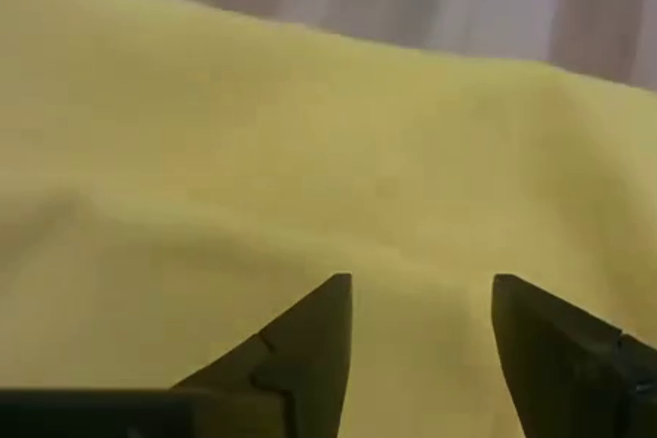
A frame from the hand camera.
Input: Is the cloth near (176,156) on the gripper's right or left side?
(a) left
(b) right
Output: (a)
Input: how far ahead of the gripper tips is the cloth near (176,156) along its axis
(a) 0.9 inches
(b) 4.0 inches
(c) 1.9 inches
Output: (c)
